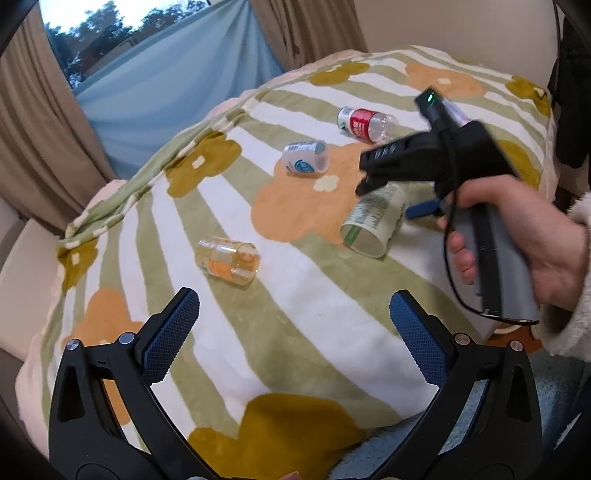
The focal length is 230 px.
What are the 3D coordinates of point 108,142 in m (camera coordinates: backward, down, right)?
(-0.741, -0.398, -0.874)

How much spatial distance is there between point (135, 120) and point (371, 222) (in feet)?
3.587

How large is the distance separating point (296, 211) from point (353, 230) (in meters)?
0.132

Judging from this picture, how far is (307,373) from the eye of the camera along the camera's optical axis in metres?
0.204

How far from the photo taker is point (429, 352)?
0.218ft

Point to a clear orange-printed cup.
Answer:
(229, 260)

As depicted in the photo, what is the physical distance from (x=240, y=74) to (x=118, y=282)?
108.9 cm

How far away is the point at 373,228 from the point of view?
239 mm

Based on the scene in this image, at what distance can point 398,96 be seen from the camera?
47.7cm

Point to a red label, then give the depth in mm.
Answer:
(366, 124), 378 mm

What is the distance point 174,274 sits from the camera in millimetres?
353

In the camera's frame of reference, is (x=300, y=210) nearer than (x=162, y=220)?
Yes

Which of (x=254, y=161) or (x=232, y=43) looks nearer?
(x=254, y=161)

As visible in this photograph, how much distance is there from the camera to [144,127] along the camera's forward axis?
2.685 ft

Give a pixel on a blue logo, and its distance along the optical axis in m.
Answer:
[304, 166], 0.391 m

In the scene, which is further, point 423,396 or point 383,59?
point 383,59

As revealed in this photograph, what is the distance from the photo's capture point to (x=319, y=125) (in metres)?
0.497

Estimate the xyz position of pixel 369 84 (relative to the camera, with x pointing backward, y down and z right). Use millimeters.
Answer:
(-544, -419, 216)

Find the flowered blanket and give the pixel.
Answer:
(296, 303)

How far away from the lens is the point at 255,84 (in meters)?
1.027

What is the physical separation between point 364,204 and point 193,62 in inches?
42.74
